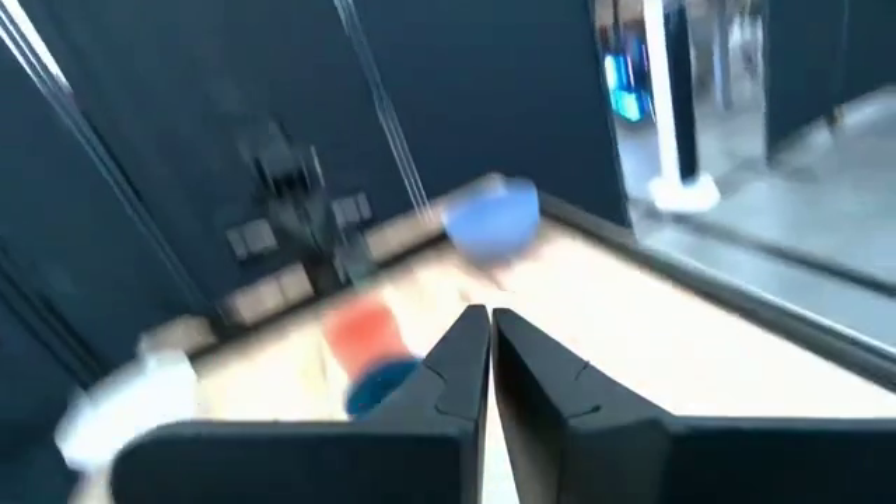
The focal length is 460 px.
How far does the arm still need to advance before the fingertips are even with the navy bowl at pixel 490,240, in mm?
394 millimetres

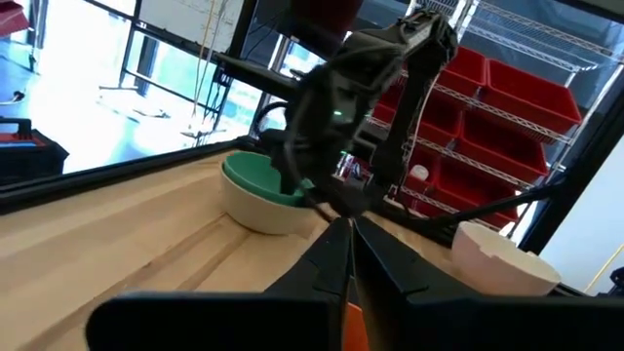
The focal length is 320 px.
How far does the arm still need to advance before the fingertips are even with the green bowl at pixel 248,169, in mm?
397 millimetres

